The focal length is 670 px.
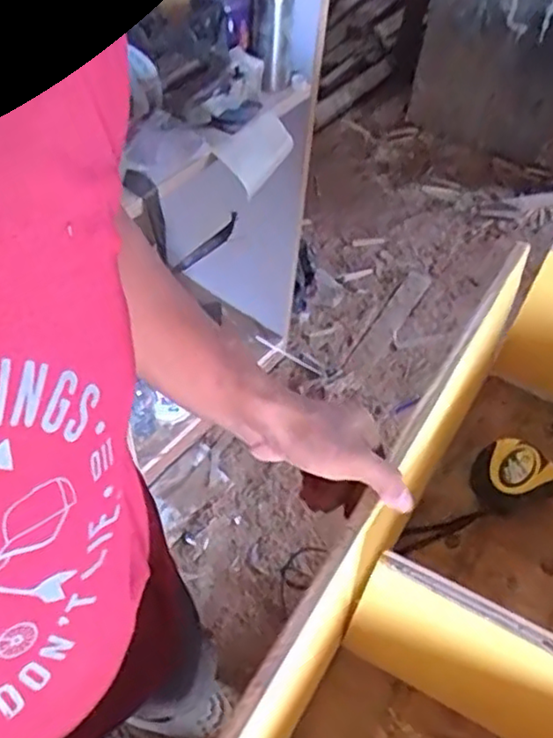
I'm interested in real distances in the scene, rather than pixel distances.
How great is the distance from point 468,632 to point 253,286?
3.860ft

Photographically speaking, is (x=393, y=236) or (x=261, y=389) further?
(x=393, y=236)

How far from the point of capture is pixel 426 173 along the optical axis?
108.46 inches

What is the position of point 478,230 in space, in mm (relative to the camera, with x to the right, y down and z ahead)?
(732, -502, 2513)

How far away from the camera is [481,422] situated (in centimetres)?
84.0

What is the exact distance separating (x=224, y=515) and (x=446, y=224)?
1.51 m

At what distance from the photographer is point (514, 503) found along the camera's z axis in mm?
733

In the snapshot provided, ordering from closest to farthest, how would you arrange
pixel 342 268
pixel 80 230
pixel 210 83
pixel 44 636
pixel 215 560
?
1. pixel 80 230
2. pixel 44 636
3. pixel 210 83
4. pixel 215 560
5. pixel 342 268

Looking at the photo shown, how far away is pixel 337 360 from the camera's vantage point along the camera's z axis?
6.512ft

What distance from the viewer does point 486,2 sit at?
2549 millimetres

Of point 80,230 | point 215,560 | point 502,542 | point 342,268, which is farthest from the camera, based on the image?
point 342,268

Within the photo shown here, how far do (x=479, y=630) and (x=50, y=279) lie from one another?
391mm

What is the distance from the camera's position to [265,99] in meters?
1.28

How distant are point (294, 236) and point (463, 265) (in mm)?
953

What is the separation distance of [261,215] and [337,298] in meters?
0.71

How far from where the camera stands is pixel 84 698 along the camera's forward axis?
0.40 meters

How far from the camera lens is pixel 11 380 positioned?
260mm

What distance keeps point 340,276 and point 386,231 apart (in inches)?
13.72

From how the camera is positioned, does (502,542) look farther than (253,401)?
Yes

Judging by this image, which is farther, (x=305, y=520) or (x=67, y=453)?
(x=305, y=520)

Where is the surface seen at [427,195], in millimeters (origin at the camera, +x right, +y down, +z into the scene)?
(586, -672, 2688)

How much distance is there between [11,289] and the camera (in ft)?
0.83

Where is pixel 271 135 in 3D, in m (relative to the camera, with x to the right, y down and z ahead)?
(-0.010, -0.443, 1.297)
